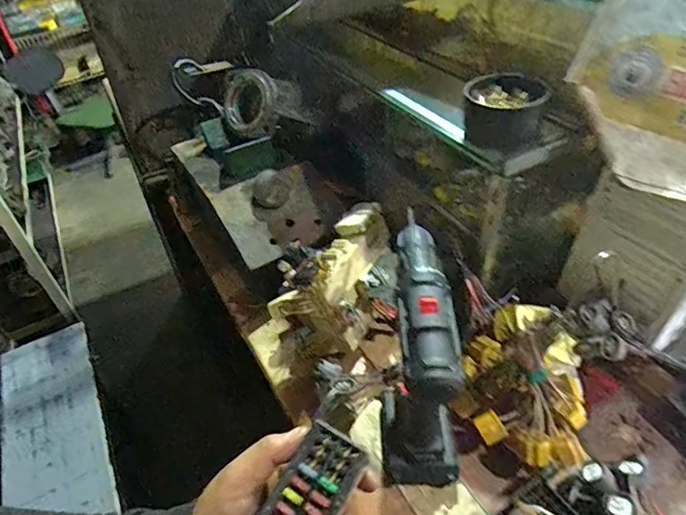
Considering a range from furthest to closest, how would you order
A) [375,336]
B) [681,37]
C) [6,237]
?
[6,237] → [375,336] → [681,37]

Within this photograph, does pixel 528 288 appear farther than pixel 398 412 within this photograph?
Yes

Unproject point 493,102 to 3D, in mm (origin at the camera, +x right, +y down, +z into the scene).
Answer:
(155, -161, 511)

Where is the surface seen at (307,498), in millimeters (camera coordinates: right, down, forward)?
(-21, 139, 274)

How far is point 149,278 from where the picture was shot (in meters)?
2.015

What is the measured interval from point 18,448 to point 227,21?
1.002 metres

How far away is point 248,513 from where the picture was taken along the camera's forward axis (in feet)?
0.912

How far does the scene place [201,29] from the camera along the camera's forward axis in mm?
945

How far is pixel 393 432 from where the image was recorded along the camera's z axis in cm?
52.6

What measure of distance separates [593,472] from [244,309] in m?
0.485

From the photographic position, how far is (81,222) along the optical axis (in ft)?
7.937

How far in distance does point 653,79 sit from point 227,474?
499 millimetres

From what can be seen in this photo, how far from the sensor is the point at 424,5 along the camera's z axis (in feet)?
2.489

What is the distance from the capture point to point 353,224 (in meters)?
0.633

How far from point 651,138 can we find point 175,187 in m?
0.838

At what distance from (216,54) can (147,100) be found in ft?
0.577

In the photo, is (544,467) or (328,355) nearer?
(544,467)

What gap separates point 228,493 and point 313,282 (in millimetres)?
309

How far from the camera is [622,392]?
1.930ft

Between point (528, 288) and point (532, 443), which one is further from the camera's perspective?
point (528, 288)

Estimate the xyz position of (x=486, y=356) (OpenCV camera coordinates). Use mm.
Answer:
(162, 113, 556)

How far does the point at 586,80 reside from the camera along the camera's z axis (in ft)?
1.546

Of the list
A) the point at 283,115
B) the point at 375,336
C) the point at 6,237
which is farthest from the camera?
the point at 6,237
